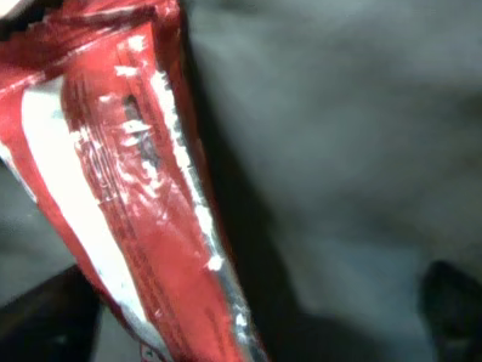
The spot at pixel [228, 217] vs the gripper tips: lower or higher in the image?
Higher.
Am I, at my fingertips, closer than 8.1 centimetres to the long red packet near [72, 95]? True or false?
True.
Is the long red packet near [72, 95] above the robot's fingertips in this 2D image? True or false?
True.
